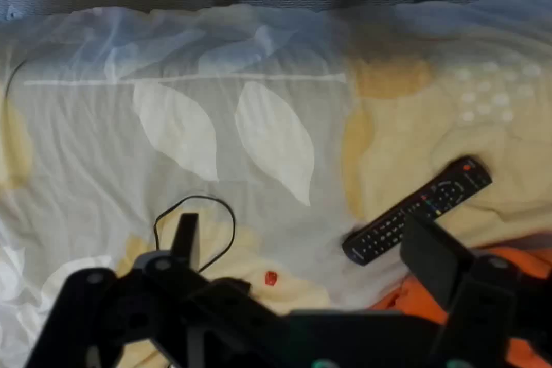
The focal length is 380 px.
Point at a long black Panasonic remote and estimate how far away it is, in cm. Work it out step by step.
Position in the image: (463, 178)
Endpoints: (347, 255), (482, 165)
Apparent span = sqrt((482 - 347)**2 + (255 - 165)**2) = 162 px
Actual span ~ 21.0 cm
Distance = focal length * actual span / apparent span = 380 * 21.0 / 162 = 49.3 cm
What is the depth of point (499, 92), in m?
0.453
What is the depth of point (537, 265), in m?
0.466
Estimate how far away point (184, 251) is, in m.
0.127
